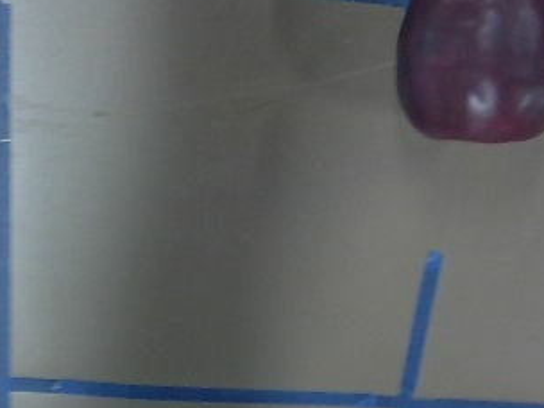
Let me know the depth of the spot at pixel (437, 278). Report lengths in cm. Looks like 47.7 centimetres.
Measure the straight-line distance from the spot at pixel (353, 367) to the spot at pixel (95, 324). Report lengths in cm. Looks like 15.4 centimetres.
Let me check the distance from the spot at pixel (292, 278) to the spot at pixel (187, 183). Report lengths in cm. roughly 8.2 centimetres
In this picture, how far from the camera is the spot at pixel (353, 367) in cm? Close to 49.3 centimetres.
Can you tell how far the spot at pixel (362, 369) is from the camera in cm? It's 49.4 centimetres away.
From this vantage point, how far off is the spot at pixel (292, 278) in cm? Estimated at 46.7 centimetres.
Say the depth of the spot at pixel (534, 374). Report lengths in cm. About 50.8 centimetres.
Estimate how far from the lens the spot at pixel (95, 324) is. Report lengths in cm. I'd estimate 46.4 centimetres.
